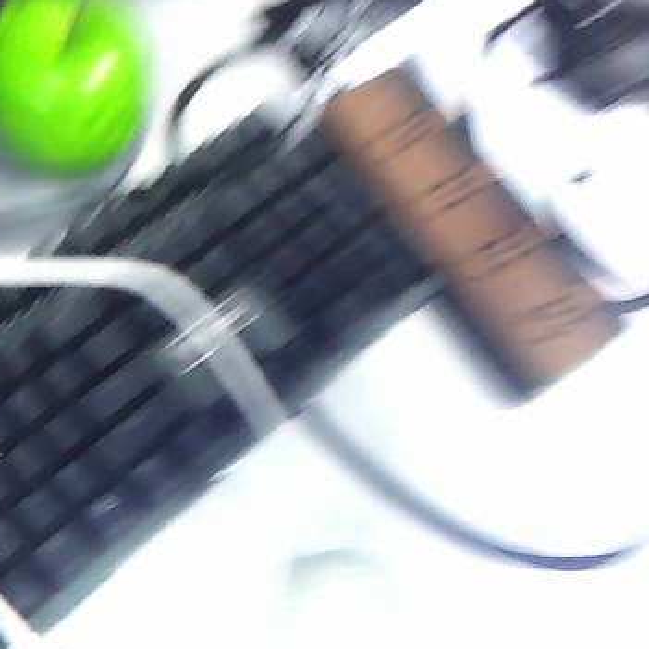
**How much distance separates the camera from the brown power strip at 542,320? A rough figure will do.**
The brown power strip at 542,320 is at a depth of 42 centimetres.

